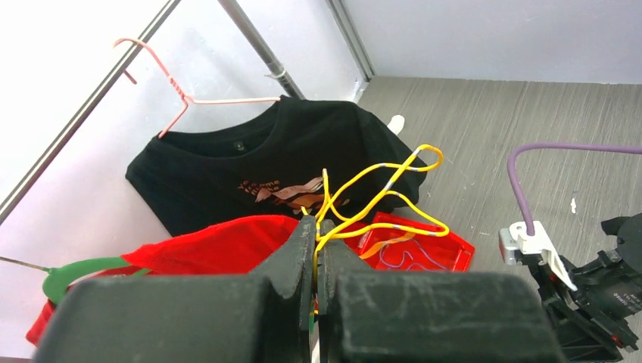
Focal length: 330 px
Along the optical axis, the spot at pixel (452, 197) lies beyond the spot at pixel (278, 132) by 21.2 cm.
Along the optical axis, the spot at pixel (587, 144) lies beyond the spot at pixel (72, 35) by 13.8 cm.
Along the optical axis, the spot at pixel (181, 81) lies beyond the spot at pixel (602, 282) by 26.4 cm.
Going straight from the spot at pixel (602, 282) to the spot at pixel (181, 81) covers 66.2 cm.
